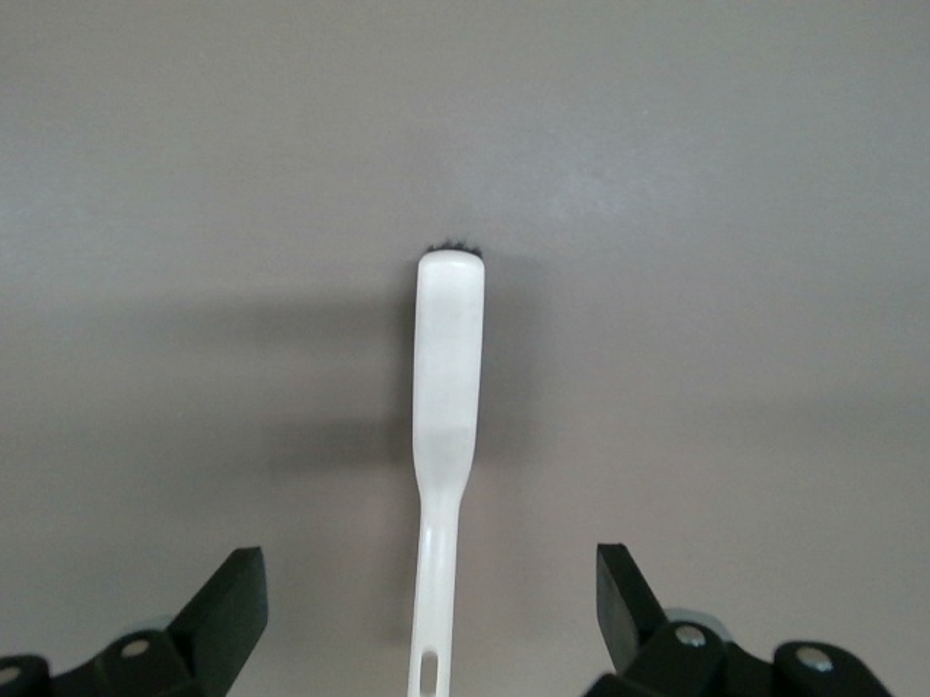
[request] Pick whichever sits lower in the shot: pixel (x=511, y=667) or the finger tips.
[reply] In the shot, pixel (x=511, y=667) appears lower than the finger tips.
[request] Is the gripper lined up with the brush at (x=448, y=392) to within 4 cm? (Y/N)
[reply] Y
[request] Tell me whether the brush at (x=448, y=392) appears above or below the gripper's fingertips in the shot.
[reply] The brush at (x=448, y=392) appears above the gripper's fingertips in the shot.
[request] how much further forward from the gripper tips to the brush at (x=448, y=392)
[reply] The brush at (x=448, y=392) lies ahead of the gripper tips, along the gripper axis, by 164 mm.
